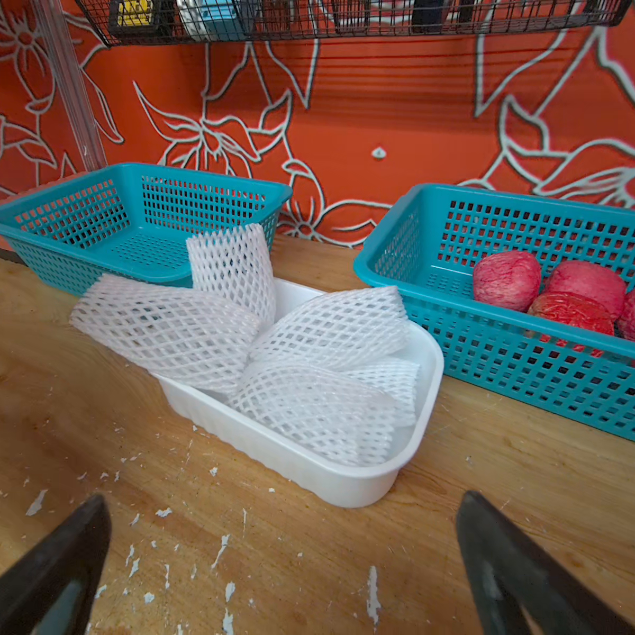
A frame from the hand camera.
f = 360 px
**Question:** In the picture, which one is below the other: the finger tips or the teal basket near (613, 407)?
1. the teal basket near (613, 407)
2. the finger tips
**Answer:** 2. the finger tips

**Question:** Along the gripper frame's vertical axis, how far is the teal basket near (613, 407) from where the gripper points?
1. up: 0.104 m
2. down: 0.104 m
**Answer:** 2. down: 0.104 m

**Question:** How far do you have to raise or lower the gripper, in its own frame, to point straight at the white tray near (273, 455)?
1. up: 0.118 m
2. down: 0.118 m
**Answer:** 2. down: 0.118 m

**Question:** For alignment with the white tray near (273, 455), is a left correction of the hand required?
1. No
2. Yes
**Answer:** 2. Yes

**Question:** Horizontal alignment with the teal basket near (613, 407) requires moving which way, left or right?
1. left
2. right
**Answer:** 2. right

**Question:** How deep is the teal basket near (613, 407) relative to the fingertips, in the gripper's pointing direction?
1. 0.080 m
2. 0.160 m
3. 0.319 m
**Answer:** 2. 0.160 m

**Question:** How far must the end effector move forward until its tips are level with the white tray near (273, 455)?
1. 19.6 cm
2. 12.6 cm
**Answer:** 2. 12.6 cm

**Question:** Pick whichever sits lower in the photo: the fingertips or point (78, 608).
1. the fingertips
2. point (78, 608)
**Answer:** 2. point (78, 608)

